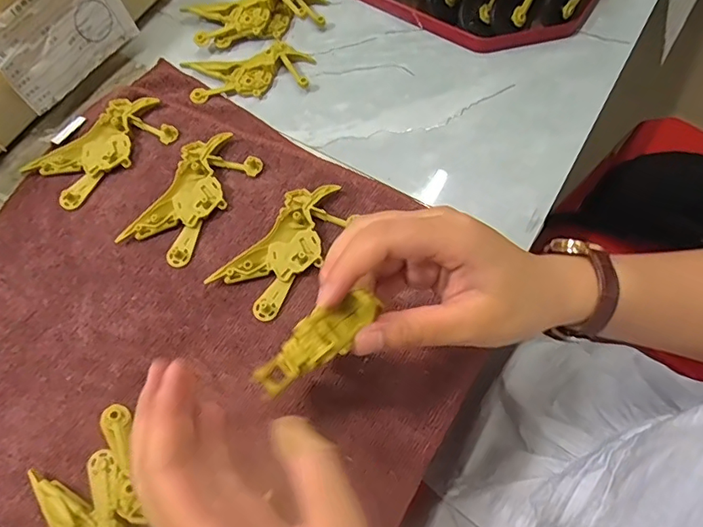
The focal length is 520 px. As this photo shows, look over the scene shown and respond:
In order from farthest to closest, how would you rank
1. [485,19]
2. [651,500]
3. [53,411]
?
[485,19] > [53,411] > [651,500]

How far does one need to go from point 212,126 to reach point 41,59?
0.408 feet

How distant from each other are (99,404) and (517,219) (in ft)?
0.977

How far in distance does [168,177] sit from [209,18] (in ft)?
0.482

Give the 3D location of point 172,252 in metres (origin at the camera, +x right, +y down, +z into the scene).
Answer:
(-0.121, -0.008, 0.349)

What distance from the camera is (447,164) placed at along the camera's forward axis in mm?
377

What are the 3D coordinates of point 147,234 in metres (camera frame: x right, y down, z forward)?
(-0.140, -0.020, 0.354)

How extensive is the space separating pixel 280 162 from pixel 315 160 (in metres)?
0.026

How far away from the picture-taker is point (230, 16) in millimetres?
420

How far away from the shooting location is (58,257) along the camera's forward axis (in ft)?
1.160

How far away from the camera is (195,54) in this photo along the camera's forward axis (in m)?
0.421

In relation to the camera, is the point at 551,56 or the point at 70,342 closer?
the point at 70,342

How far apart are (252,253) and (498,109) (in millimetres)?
218

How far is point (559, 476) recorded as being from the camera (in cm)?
35.5

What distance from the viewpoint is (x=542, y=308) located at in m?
0.253

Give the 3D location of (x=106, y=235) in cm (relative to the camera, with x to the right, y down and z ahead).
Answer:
(-17.0, -1.9, 35.9)

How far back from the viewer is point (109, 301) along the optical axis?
34.2 cm

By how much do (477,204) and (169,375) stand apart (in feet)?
0.797

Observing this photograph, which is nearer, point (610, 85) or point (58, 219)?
point (58, 219)

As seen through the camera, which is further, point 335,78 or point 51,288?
point 335,78

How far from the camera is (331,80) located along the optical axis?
0.414 m

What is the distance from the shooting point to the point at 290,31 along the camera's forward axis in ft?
1.410

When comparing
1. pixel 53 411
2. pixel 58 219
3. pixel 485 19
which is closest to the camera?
pixel 53 411
